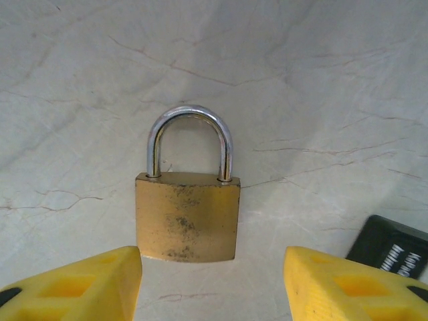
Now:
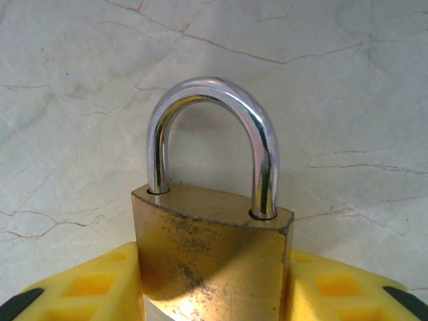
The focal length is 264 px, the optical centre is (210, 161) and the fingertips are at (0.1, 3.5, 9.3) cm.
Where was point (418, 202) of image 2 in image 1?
[323, 171]
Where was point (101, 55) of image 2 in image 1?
[116, 79]
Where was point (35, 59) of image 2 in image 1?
[69, 82]
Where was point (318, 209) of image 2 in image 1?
[263, 179]
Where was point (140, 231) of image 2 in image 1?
[142, 203]
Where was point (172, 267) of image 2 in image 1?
[170, 222]
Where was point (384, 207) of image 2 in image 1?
[303, 175]
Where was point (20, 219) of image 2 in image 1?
[52, 197]
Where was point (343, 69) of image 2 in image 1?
[272, 89]
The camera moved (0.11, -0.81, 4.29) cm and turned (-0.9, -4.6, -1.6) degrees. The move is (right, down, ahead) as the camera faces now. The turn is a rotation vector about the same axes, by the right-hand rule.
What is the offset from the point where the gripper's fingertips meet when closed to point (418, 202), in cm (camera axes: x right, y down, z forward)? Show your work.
Match in image 1: (323, 171)
Lens distortion: small
Without the rotation = (323, 171) rotated by (0.9, 4.6, 1.6) degrees = (349, 171)
Shift in x = 349 - 418 = -69 px
Pixels from centre = 349 - 210 = 139 px
Depth = (focal length * move right - pixels from centre * move ahead) / shift = (264 * 0.11 - 139 * 4.29) / (-69) = (29.04 - 596.31) / (-69) = -567.27 / (-69) = 8.2 cm
Right of the camera = (x - centre x) * depth / focal length = (418 - 210) * 8.2 / 264 = 6.5 cm
Down from the camera = (y - centre y) * depth / focal length = (202 - 161) * 8.2 / 264 = 1.3 cm
From the fingertips = (right, down, depth) - fingertips = (6.5, 1.3, 8.2) - (0.1, 3.5, 9.3) = (6.4, -2.2, -1.1) cm
Between the fingers? no
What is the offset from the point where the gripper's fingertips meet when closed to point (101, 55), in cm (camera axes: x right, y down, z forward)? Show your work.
Match in image 1: (116, 79)
Lens distortion: small
Without the rotation = (116, 79) rotated by (0.9, 4.6, 1.6) degrees = (141, 74)
Shift in x = 141 - 101 = 40 px
Pixels from centre = 141 - 210 = -69 px
Depth = (focal length * move right - pixels from centre * move ahead) / shift = (264 * 0.11 - (-69) * 4.29) / 40 = (29.04 - (-296.01)) / 40 = 325.05 / 40 = 8.1 cm
Right of the camera = (x - centre x) * depth / focal length = (101 - 210) * 8.1 / 264 = -3.3 cm
Down from the camera = (y - centre y) * depth / focal length = (55 - 161) * 8.1 / 264 = -3.3 cm
From the fingertips = (right, down, depth) - fingertips = (-3.3, -3.3, 8.1) - (0.1, 3.5, 9.3) = (-3.4, -6.8, -1.2) cm
Between the fingers? no
